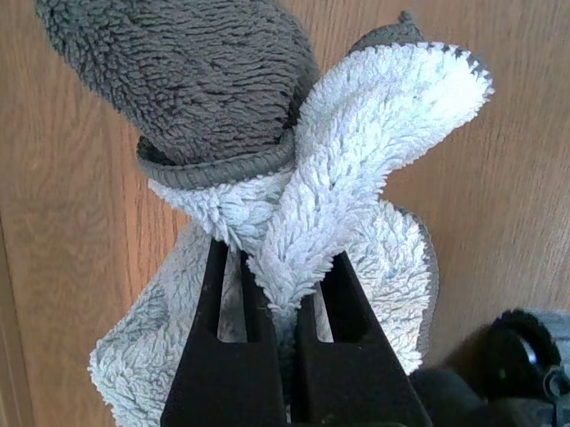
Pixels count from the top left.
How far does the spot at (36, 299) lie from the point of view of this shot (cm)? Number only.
50.7
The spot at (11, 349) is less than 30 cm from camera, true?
no
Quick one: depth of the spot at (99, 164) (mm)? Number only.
454
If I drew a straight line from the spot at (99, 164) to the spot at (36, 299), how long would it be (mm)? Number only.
187
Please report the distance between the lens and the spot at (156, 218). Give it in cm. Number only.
48.6
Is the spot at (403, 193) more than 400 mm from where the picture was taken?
yes
